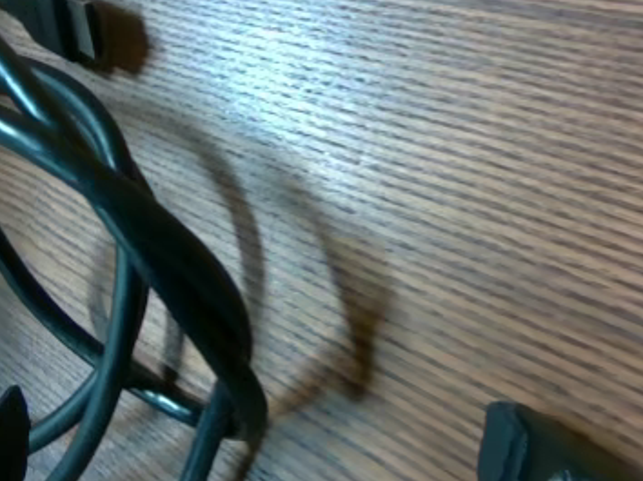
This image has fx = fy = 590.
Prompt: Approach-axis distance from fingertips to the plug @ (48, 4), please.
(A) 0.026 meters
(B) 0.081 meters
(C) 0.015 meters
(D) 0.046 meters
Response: B

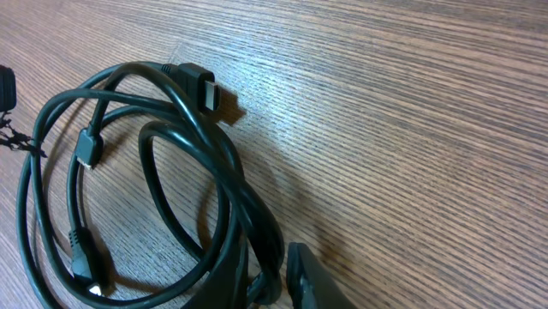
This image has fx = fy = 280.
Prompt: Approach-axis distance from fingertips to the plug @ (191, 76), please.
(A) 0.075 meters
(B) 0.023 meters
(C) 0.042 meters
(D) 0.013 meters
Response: A

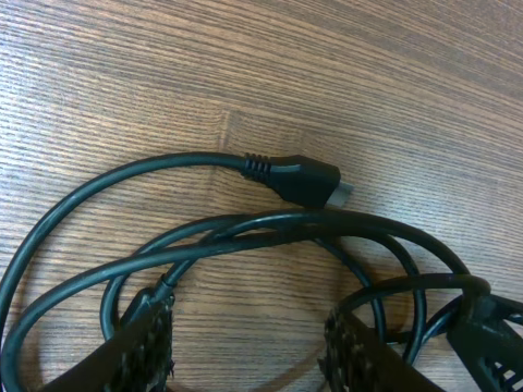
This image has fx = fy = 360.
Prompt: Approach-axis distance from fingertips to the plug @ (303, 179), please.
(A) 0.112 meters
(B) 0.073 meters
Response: B

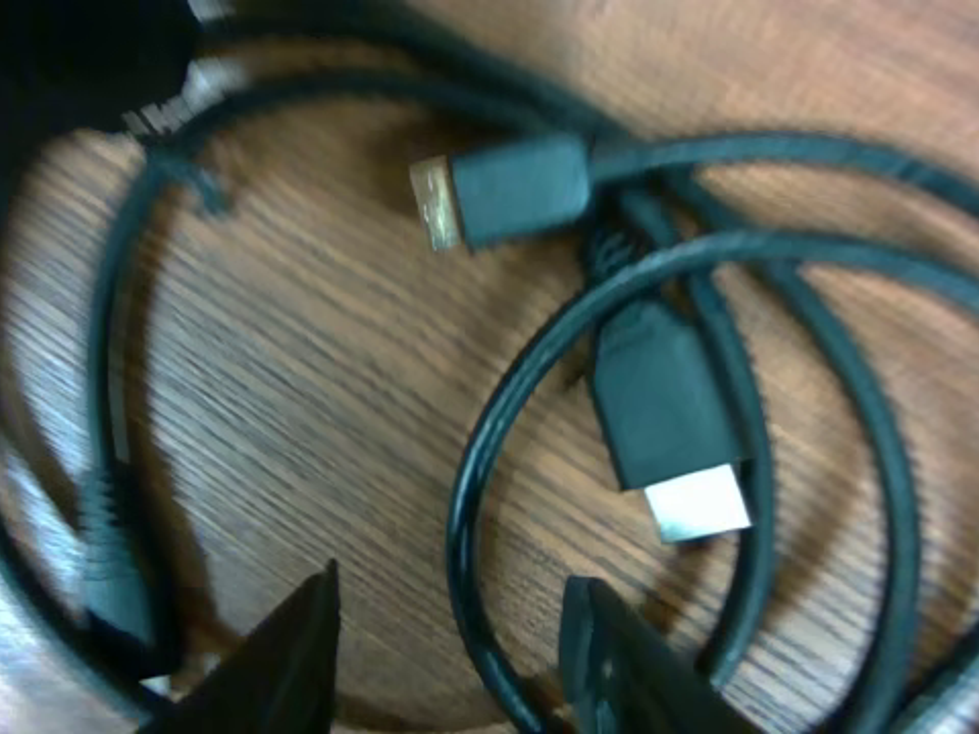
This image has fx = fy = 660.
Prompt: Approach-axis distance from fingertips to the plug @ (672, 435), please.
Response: 0.020 meters.

